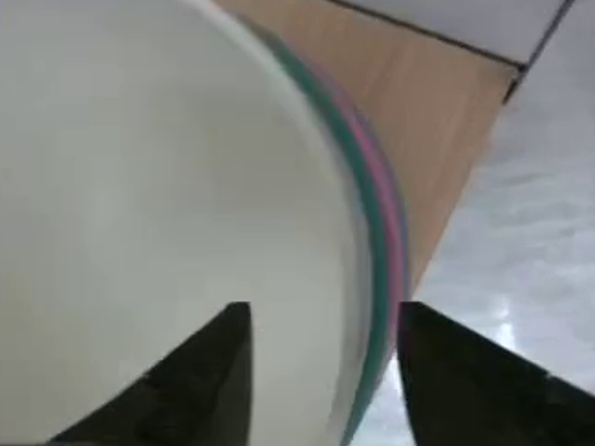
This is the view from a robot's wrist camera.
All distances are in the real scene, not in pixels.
<question>Give me the direct distance from the spot at (348, 70) to the spot at (352, 94).</question>
<answer>approximately 0.010 m</answer>
<question>Tell me how far into the scene the spot at (2, 4) sits, measured from the camera.</question>
<answer>approximately 0.150 m</answer>
<question>Which of the spot at (348, 70) and the spot at (211, 412) is the camera farther from?</question>
<answer>the spot at (348, 70)</answer>
<question>Compute the norm of the vector from the spot at (211, 412) to the spot at (511, 404).</question>
<answer>approximately 0.034 m</answer>
<question>What's the depth to the spot at (511, 404)?</question>
<answer>approximately 0.068 m</answer>
